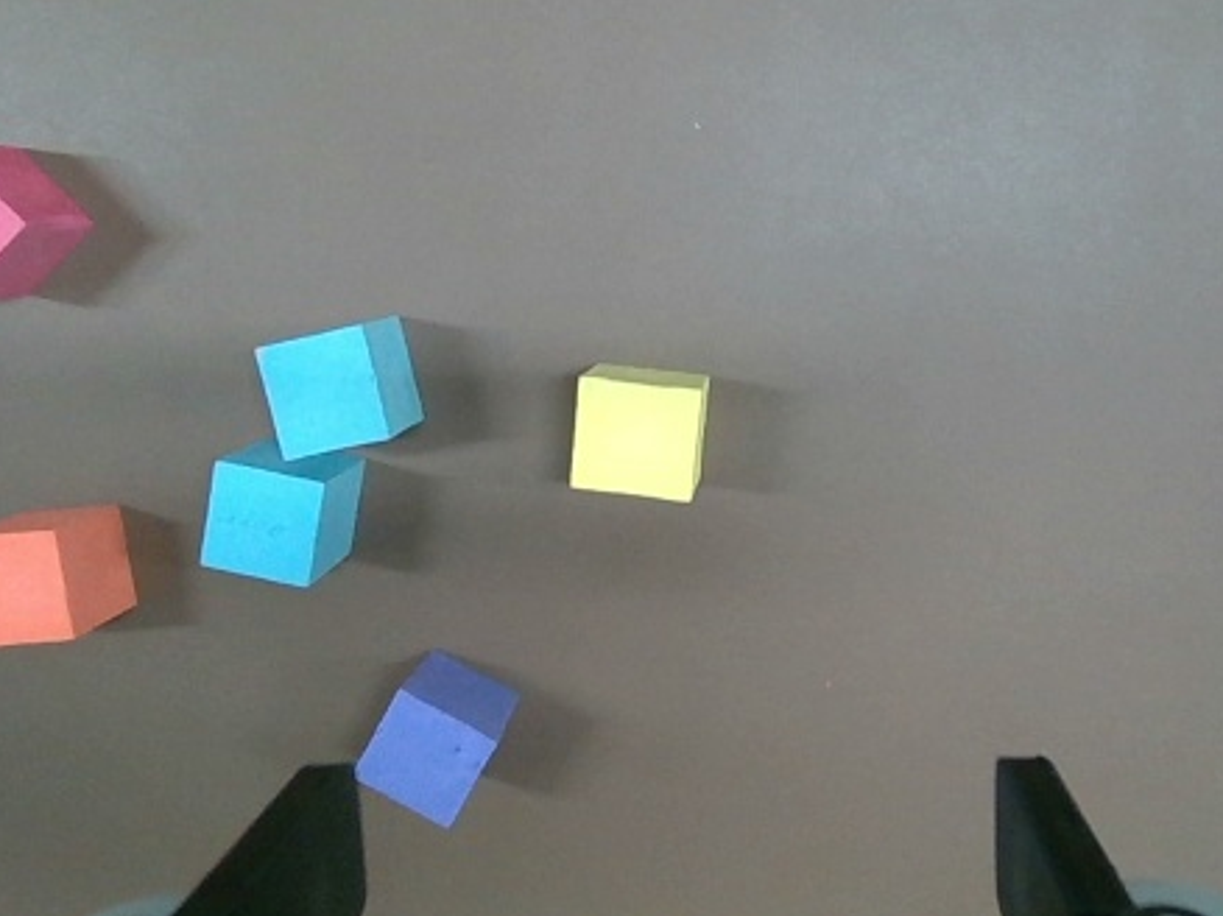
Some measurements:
Input: The purple block located at column 425, row 755 width?
Output: 5.8 cm.
Input: How far off is the orange block located at column 40, row 573 from whoever took this picture?
Output: 56.8 cm.
Input: Could you estimate how far the purple block located at column 425, row 755 is from the camera?
Output: 58.0 cm.
Input: Please determine how far apart the purple block located at column 425, row 755 and the orange block located at column 40, row 573 are.
Output: 22.5 cm.
